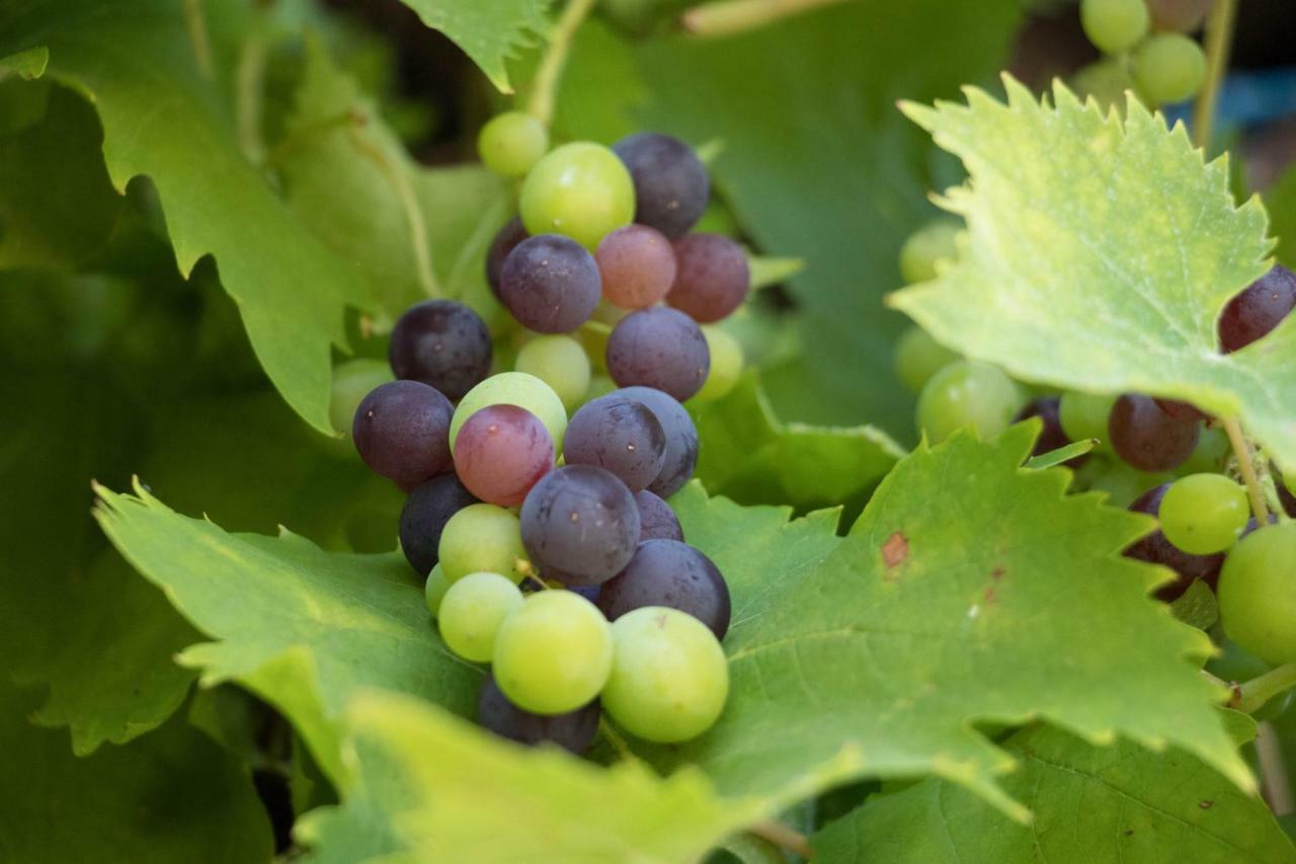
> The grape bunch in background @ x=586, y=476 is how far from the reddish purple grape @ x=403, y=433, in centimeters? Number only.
3.5
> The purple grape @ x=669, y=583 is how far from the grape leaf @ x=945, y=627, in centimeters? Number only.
3.5
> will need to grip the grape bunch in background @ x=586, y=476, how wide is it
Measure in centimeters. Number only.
4.7
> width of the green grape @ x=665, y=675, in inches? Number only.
0.6
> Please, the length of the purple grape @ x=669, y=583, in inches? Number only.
0.6
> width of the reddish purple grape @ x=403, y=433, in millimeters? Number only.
14
